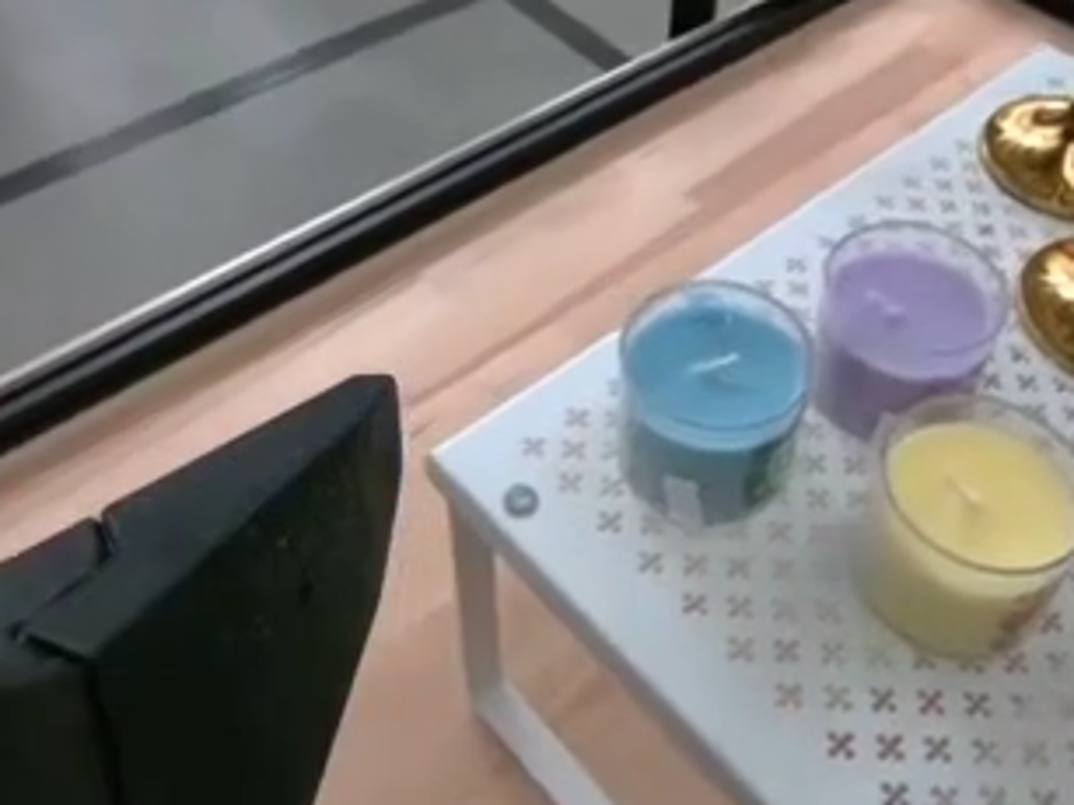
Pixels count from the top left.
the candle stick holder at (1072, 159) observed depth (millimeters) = 409
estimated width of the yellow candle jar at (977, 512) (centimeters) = 4.4
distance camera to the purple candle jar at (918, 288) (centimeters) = 32.1
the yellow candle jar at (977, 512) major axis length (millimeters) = 62
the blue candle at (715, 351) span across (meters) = 0.045
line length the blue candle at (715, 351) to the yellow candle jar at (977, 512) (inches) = 3.0
